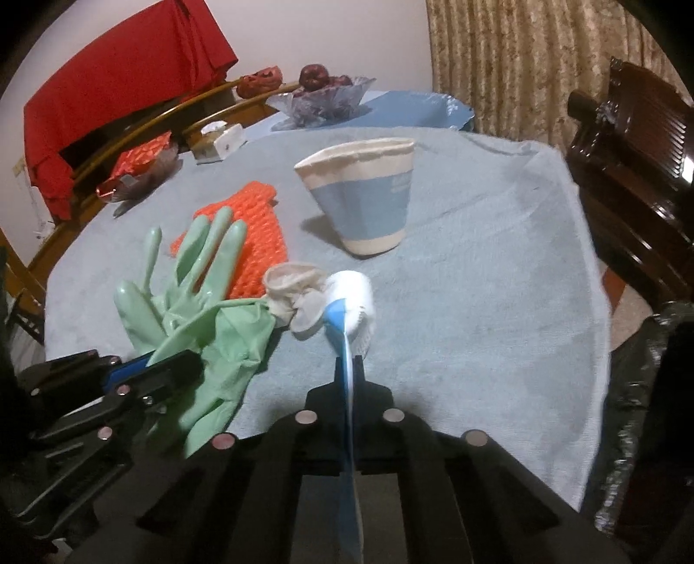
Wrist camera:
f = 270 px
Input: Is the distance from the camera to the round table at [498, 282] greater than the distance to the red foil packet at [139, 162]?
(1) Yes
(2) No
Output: (2)
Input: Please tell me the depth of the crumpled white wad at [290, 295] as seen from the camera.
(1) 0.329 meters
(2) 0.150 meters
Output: (2)
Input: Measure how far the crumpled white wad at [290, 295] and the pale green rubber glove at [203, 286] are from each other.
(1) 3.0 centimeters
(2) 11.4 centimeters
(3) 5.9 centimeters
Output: (3)
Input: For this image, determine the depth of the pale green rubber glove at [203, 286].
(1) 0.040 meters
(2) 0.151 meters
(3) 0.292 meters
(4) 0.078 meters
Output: (2)
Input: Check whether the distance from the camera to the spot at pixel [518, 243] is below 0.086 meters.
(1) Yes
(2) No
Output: (2)
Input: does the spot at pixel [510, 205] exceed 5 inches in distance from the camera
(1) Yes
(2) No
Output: (1)
